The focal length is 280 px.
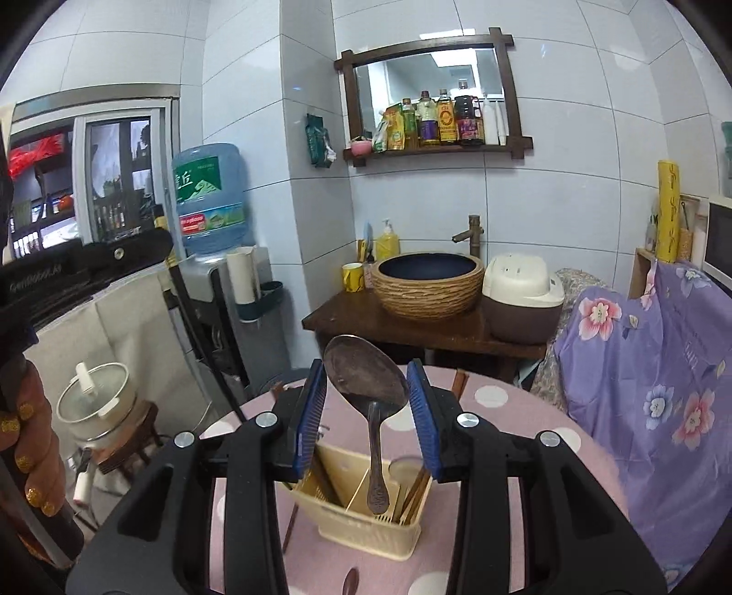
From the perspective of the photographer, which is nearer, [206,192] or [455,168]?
[206,192]

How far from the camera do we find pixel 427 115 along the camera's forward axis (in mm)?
877

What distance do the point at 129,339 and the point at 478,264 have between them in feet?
4.221

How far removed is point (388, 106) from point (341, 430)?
3.918 ft

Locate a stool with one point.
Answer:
(131, 439)

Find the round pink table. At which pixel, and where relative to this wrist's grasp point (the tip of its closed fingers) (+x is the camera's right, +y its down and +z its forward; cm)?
(503, 412), offset (26.3, 19.0, 33.5)

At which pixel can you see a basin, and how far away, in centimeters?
(428, 284), 76.8 centimeters

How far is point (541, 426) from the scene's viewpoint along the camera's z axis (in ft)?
1.331

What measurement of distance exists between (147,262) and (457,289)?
2.490 ft

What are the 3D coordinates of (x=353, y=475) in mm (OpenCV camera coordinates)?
(-15, 207, 276)

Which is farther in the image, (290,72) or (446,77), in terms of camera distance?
(446,77)

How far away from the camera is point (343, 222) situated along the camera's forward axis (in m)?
1.179

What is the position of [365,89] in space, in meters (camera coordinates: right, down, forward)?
(-0.006, -0.913, 1.009)

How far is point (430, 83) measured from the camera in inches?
35.18

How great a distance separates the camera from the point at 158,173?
0.832m

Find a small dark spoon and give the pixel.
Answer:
(351,581)

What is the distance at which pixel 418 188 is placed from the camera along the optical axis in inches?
42.79

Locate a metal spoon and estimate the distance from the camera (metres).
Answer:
[366, 373], 0.119 metres

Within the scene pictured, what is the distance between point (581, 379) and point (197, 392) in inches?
56.51

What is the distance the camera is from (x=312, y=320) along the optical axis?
960 mm

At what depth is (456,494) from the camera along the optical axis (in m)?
0.325

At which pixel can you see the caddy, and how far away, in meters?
(366,527), 0.202 meters
